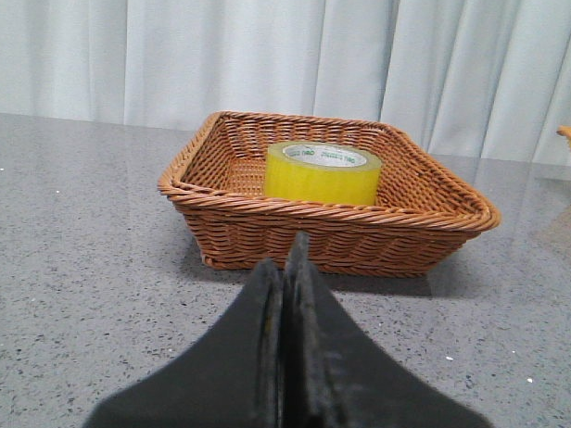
How far does the spot at pixel (13, 232) lie from the point of view of this shot? Answer in centimeters.
Answer: 36.8 cm
So how far away from us is the brown woven basket seen at (223, 205) in this picture? Answer in centimeters.
Answer: 28.7 cm
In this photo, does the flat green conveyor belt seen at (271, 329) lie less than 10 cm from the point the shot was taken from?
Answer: I'd need a view that shows the flat green conveyor belt, and this one doesn't.
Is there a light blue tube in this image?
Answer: nope
